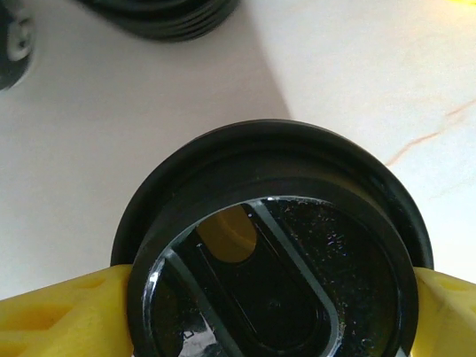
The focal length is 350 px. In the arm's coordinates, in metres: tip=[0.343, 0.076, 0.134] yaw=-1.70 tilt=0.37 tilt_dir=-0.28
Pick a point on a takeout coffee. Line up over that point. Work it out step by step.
Takeout coffee: pixel (274, 214)
Going straight down, the gripper lands at: (272, 284)
Offset right in the picture ≈ 0.000 m
Offset up in the picture ≈ 0.022 m
Picture right, in the arm's axes = (cos(yaw), sin(yaw)) = (cos(-1.70), sin(-1.70)) = (-0.129, -0.992)
Picture up, in the arm's axes = (-sin(yaw), cos(yaw)) = (0.992, -0.129)
Move = offset right × picture right + offset up × picture up = 0.000 × (-0.129, -0.992) + 0.022 × (0.992, -0.129) = (0.022, -0.003) m
Goal = tip + move = (0.343, 0.076) + (0.022, -0.003) = (0.365, 0.073) m
Length of the move = √(0.022² + (-0.003)²) = 0.022 m
Lined up already (within 0.02 m)? 0.022 ≥ 0.02, so no
